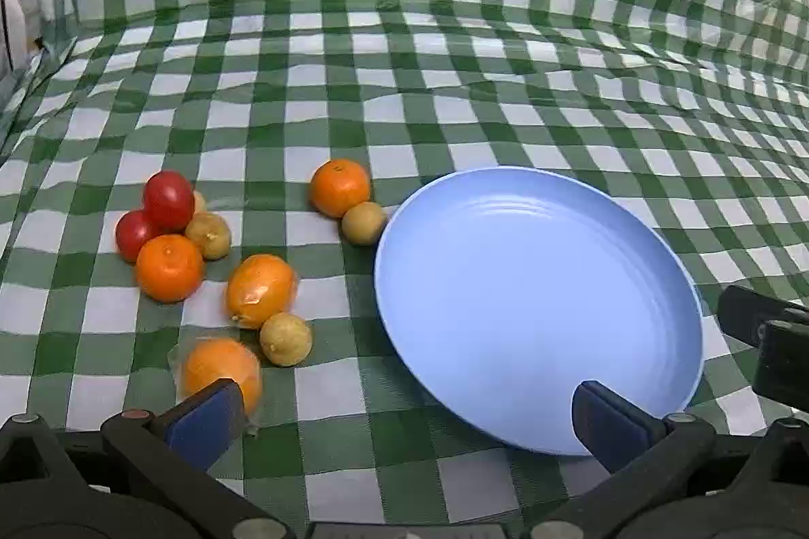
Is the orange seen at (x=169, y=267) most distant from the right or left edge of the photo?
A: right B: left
A

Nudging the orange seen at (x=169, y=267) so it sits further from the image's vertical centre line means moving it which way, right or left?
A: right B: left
B

